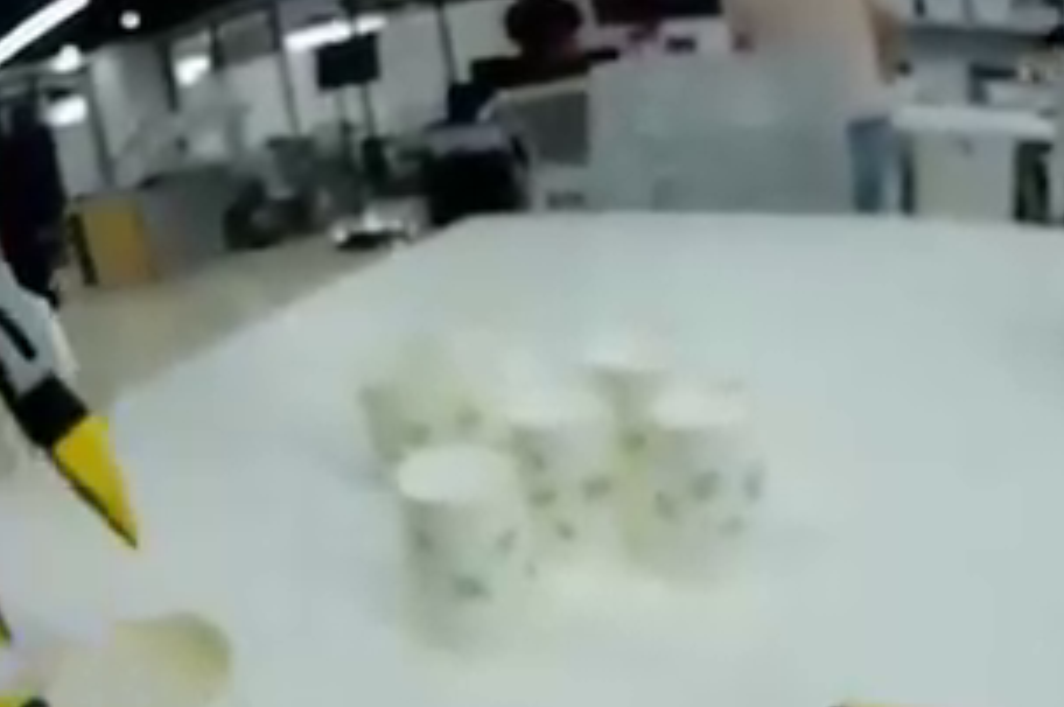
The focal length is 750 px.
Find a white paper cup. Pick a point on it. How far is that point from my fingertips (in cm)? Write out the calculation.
Where the fingertips would meet: pixel (487, 690), depth ≈ 12.8 cm
White paper cup: pixel (470, 558), depth ≈ 31.0 cm
Ahead = object depth - fingertip depth = 31.0 - 12.8 = 18.2 cm
Right of the fingertips ≈ 0.8 cm
Down from the fingertips ≈ 1.7 cm
Total distance = sqrt(ahead^2 + right^2 + down^2) = sqrt(18.2^2 + 0.8^2 + 1.7^2) = 18.3 cm
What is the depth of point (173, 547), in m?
0.458
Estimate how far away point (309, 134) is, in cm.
500.7
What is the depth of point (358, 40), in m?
4.413
